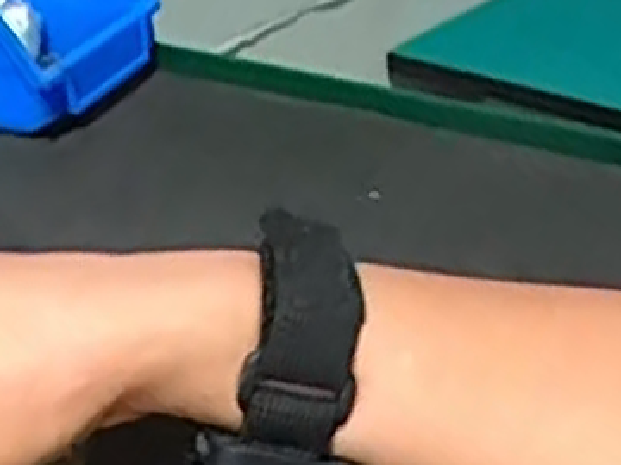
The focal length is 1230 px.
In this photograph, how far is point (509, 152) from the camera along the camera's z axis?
0.524 meters

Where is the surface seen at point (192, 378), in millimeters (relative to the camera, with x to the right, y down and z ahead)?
(-28, 35, 291)

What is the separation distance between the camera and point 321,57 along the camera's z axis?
1.144 meters

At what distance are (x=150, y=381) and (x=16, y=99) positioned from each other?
0.332 m

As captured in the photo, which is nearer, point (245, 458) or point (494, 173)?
point (245, 458)

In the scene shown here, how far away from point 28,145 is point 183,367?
0.335 meters

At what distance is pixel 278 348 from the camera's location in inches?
11.41

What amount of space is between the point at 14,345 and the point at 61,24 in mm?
430

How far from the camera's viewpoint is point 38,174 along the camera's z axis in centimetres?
58.0

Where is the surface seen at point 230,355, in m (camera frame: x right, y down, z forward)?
(-0.019, 0.029, 0.290)

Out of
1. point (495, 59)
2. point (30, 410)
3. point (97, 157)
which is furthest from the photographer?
point (495, 59)

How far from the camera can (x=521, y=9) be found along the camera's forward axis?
819mm

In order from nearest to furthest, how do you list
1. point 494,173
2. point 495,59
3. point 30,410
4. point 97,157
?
point 30,410
point 494,173
point 97,157
point 495,59

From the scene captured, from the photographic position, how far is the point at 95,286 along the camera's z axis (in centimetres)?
29.3

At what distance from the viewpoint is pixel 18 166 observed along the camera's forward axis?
1.926 ft

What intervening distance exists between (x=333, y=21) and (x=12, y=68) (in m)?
0.569

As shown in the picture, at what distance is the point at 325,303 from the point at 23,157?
1.103 ft

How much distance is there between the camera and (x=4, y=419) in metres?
0.284

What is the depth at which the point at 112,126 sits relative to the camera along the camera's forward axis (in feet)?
1.968

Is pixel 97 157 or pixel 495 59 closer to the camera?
pixel 97 157

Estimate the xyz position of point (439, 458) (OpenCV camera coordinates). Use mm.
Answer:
(31, 55, 297)

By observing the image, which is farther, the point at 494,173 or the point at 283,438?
the point at 494,173

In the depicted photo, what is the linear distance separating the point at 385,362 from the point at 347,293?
0.75 inches
